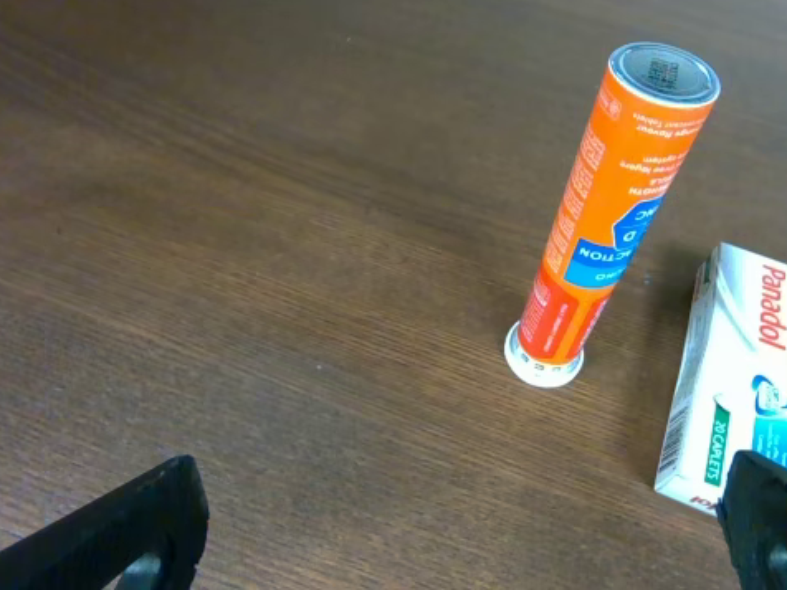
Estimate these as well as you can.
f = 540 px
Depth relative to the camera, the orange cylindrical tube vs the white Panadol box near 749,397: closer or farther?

closer

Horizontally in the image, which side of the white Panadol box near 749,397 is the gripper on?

left

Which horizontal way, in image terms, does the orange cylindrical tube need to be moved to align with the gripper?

left

